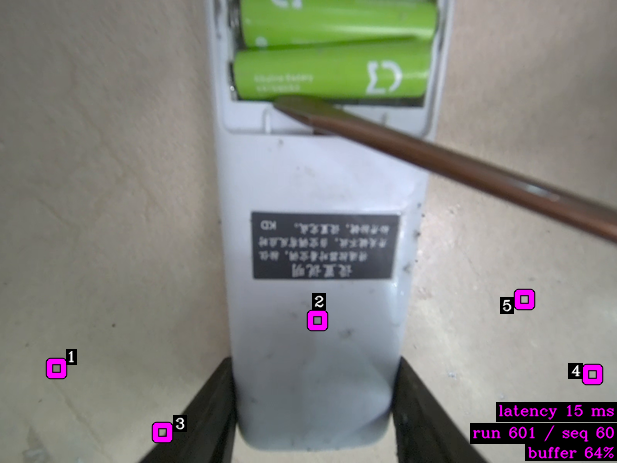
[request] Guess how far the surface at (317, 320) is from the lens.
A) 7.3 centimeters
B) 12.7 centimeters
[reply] A
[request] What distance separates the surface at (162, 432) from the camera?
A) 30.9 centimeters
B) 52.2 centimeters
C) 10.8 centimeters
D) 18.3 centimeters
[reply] C
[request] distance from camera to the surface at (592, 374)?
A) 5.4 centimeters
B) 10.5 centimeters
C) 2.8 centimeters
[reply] B
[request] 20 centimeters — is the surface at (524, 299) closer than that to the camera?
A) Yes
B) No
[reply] A
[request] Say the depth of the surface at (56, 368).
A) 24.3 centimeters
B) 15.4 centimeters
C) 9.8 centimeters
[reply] C
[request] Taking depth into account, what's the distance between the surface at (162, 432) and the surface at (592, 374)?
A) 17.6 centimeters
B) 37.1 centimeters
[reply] A
